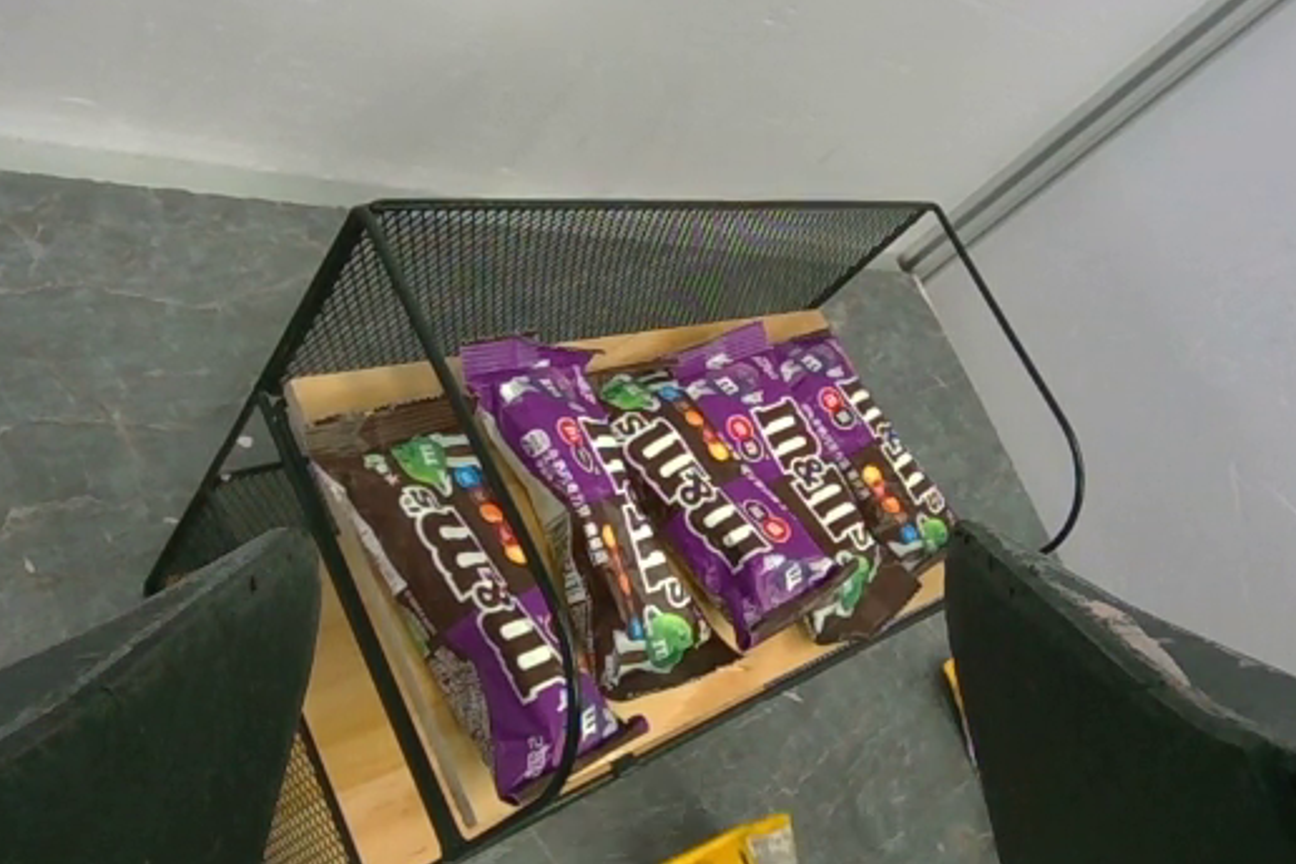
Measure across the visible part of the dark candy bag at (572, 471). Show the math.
Physical size ~ 12.7 cm
Endpoints: (510, 339), (673, 684)
Size in the image = sqrt((673 - 510)**2 + (684 - 339)**2) = 382 px
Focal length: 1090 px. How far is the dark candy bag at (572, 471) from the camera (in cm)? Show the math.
Distance from the camera = focal length * physical size / size in the image = 1090 * 12.7 / 382 = 36.2 cm
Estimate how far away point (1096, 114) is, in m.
0.87
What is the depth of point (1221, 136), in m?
0.82
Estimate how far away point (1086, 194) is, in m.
0.90
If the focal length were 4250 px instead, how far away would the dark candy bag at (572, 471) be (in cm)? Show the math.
Distance from the camera = focal length * physical size / size in the image = 4250 * 12.7 / 382 = 141.3 cm
